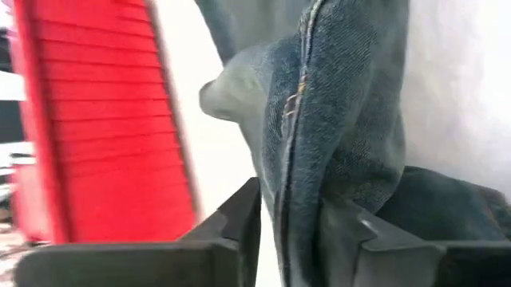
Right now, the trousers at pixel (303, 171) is 31 mm from the gripper tips.
